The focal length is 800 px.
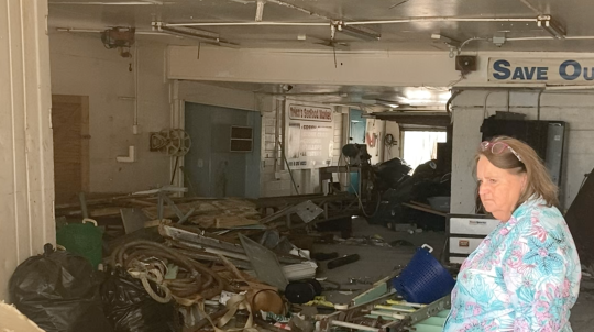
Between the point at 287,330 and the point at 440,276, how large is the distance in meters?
1.48

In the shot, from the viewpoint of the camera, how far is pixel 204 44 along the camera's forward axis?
991 centimetres

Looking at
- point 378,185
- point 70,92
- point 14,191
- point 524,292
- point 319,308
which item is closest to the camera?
point 524,292

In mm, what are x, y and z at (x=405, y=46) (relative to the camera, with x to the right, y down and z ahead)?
(1261, -1384, 9283)

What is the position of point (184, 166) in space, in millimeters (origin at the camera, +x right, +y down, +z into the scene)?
(-1482, 10, 10637)

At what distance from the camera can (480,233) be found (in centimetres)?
942

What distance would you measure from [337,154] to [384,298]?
10183 mm

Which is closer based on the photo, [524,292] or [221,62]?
[524,292]

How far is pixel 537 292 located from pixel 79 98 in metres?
7.18

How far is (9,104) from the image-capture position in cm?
511

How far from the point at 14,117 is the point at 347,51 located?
5.21m

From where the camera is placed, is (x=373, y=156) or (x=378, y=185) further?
(x=373, y=156)

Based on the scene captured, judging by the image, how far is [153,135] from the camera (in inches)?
389

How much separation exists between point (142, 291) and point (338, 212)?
752 cm

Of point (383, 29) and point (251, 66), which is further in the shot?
point (251, 66)

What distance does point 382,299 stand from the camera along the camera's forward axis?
7.17 m

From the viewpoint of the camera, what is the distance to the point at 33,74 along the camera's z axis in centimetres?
532

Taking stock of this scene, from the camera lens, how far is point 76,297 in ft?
15.8

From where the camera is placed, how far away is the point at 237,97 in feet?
39.6

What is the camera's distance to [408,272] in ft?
23.6

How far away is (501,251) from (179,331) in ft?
13.6

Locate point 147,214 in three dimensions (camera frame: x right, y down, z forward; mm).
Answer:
(-1574, 521, 8539)

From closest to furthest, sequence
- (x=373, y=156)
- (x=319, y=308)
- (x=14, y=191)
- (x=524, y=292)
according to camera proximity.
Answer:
(x=524, y=292), (x=14, y=191), (x=319, y=308), (x=373, y=156)
